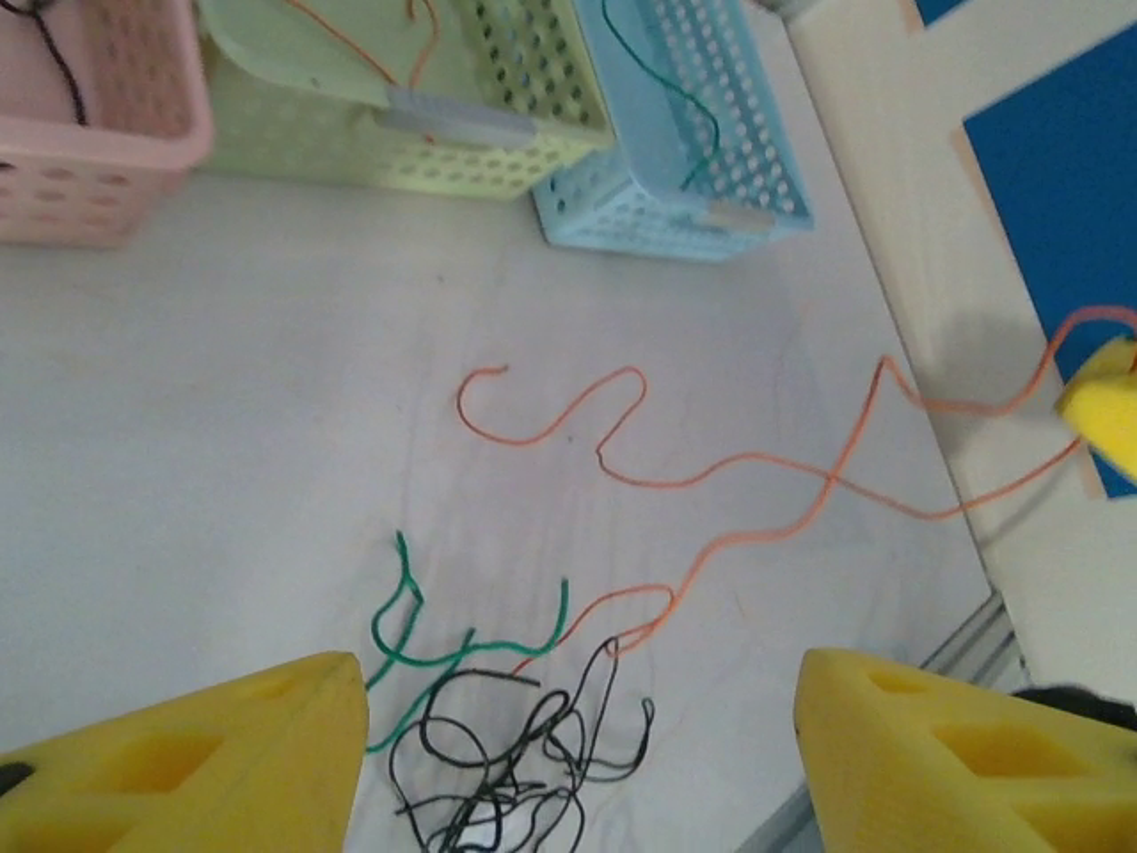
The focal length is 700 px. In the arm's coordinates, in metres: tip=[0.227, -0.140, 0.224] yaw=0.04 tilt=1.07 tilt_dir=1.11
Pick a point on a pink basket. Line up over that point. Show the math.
Pink basket: at (77, 185)
Where the gripper would land: (185, 721)
Offset right in the picture ≈ -0.075 m
Offset up in the picture ≈ 0.150 m
Picture right, in the arm's axes = (cos(yaw), sin(yaw)) = (cos(0.04), sin(0.04)) = (0.999, 0.040)
Picture up, in the arm's axes = (-sin(yaw), cos(yaw)) = (-0.040, 0.999)
Move = offset right × picture right + offset up × picture up = -0.075 × (0.999, 0.040) + 0.150 × (-0.040, 0.999) = (-0.081, 0.147) m
New position = tip + move = (0.227, -0.140) + (-0.081, 0.147) = (0.146, 0.007) m
Length of the move = √((-0.081)² + 0.147²) = 0.168 m
Lined up before moving (within 0.02 m)? 0.168 ≥ 0.02, so no
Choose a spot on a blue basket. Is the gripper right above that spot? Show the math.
Blue basket: at (617, 203)
Where the gripper would land: (185, 721)
Offset right in the picture ≈ 0.150 m
Offset up in the picture ≈ 0.263 m
Picture right, in the arm's axes = (cos(yaw), sin(yaw)) = (cos(0.04), sin(0.04)) = (0.999, 0.040)
Picture up, in the arm's axes = (-sin(yaw), cos(yaw)) = (-0.040, 0.999)
Move = offset right × picture right + offset up × picture up = 0.150 × (0.999, 0.040) + 0.263 × (-0.040, 0.999) = (0.139, 0.269) m
New position = tip + move = (0.227, -0.140) + (0.139, 0.269) = (0.366, 0.129) m
Length of the move = √(0.139² + 0.269²) = 0.303 m
Lined up (within 0.02 m)? 0.303 ≥ 0.02, so no
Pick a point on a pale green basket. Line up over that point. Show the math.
Pale green basket: at (290, 128)
Where the gripper would land: (185, 721)
Offset right in the picture ≈ -0.018 m (as if seen from straight overhead; perspective puts the point's pixel right of the landing spot)
Offset up in the picture ≈ 0.221 m
Picture right, in the arm's axes = (cos(yaw), sin(yaw)) = (cos(0.04), sin(0.04)) = (0.999, 0.040)
Picture up, in the arm's axes = (-sin(yaw), cos(yaw)) = (-0.040, 0.999)
Move = offset right × picture right + offset up × picture up = -0.018 × (0.999, 0.040) + 0.221 × (-0.040, 0.999) = (-0.027, 0.220) m
New position = tip + move = (0.227, -0.140) + (-0.027, 0.220) = (0.200, 0.080) m
Length of the move = √((-0.027)² + 0.220²) = 0.222 m
Lined up before moving (within 0.02 m)? 0.222 ≥ 0.02, so no
